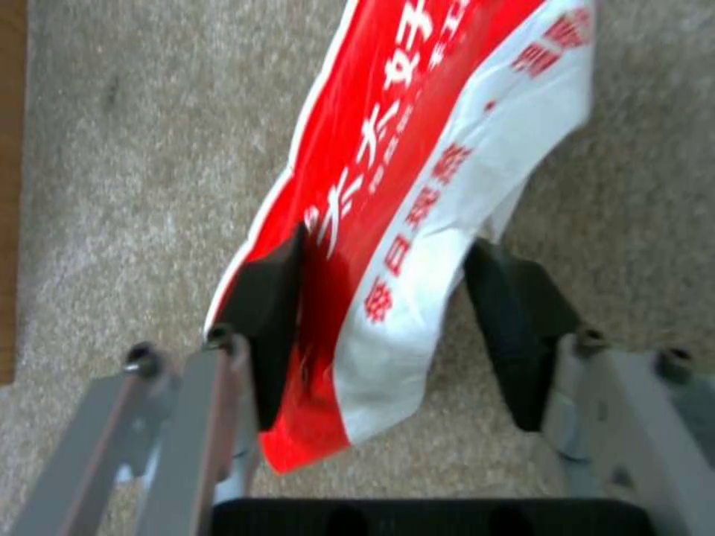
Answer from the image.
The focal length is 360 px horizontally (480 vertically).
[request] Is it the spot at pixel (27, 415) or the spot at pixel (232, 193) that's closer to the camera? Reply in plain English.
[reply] The spot at pixel (232, 193) is in front.
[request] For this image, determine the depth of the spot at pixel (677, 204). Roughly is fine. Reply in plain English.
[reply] It's about 4 in away.
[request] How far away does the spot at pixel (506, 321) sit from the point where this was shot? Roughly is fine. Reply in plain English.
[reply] It's 4 in away.
